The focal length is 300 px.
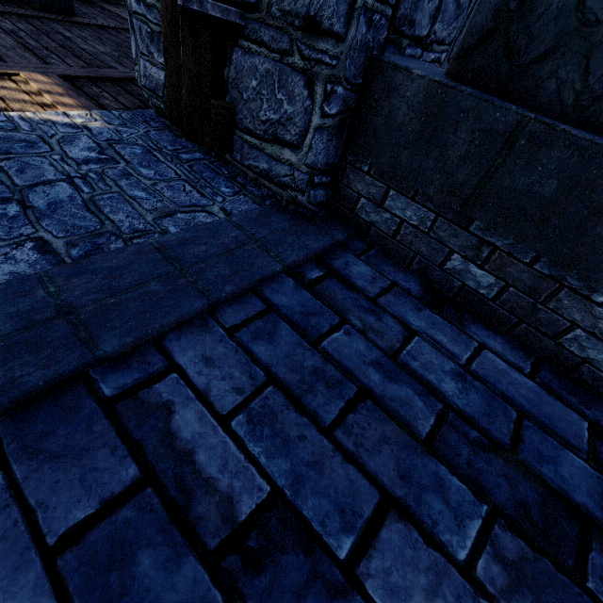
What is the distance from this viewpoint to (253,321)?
5.06ft

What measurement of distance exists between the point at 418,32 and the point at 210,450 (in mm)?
3130

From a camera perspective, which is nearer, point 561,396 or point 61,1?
point 561,396

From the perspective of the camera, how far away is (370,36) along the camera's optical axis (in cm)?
170

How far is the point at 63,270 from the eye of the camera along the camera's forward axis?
4.73ft

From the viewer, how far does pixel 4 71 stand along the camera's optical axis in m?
2.98

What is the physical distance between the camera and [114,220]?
5.87 feet

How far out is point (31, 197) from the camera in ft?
5.80

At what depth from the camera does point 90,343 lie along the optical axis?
1.22 m

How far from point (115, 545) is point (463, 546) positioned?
1.12 m

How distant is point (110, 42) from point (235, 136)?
4469 mm

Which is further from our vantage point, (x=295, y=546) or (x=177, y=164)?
(x=177, y=164)

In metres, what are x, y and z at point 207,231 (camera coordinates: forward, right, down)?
(1.91, -0.59, -0.44)

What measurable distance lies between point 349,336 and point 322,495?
0.76 metres

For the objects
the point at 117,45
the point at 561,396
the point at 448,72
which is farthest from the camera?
the point at 117,45

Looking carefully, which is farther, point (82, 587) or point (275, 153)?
point (275, 153)

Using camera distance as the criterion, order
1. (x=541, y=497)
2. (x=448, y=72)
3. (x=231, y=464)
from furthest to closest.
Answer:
1. (x=448, y=72)
2. (x=541, y=497)
3. (x=231, y=464)

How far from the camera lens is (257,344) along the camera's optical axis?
1.44 meters

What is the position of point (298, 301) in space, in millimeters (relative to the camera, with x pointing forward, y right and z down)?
(1703, -19, 3)

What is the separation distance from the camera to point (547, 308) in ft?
5.66

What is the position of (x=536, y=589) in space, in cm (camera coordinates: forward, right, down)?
(103, 80, 98)

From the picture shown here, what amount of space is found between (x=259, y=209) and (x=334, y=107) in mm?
814

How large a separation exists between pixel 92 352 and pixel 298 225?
4.89ft
